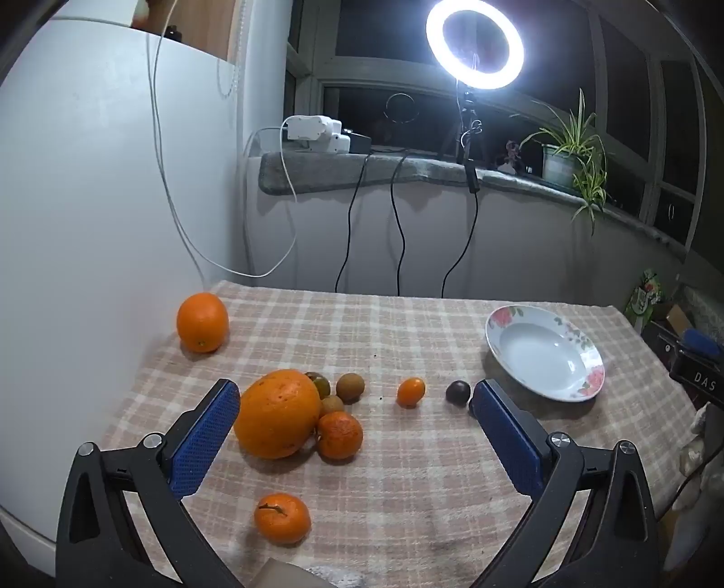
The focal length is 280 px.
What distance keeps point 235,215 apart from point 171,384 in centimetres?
37.9

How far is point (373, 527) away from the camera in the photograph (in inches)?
5.84

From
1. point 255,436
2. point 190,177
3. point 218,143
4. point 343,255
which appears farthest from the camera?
point 343,255

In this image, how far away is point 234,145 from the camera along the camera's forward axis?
1.444ft

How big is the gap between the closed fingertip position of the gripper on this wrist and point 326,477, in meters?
0.118

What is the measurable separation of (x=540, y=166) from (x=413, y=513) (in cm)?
146.4

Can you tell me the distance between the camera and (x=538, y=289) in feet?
2.015

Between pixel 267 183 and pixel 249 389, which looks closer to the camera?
pixel 249 389

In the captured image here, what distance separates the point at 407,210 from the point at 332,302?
26.5cm

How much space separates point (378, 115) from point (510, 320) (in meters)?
1.147

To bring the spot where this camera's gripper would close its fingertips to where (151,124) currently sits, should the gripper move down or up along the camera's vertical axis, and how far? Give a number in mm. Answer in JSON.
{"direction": "up", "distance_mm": 241}

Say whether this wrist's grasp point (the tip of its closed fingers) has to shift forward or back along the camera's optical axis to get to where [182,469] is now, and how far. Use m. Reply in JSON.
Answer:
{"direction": "back", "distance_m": 0.075}

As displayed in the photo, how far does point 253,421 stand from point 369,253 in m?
0.465

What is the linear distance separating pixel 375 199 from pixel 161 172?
387 millimetres

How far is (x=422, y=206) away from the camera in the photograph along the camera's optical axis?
524 mm

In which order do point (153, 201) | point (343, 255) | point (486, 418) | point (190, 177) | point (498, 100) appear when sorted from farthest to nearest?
point (498, 100) > point (343, 255) > point (190, 177) > point (153, 201) > point (486, 418)

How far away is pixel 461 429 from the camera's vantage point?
0.740ft

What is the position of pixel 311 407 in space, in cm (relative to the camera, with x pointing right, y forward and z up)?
(-3.2, 18.7, -7.6)

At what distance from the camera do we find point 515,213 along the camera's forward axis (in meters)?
0.518

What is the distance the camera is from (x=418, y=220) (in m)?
0.540

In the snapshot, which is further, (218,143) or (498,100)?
(498,100)

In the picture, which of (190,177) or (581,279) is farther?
(581,279)

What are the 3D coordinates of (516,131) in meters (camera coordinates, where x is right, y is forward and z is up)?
(0.769, 0.995, 0.815)

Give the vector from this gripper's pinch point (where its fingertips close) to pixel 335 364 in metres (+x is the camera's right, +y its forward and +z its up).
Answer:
(-0.023, 0.165, -0.034)

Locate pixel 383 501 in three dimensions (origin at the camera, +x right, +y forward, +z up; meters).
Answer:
(0.020, 0.167, -0.149)

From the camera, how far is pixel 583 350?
0.281m

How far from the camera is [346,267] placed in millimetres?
602
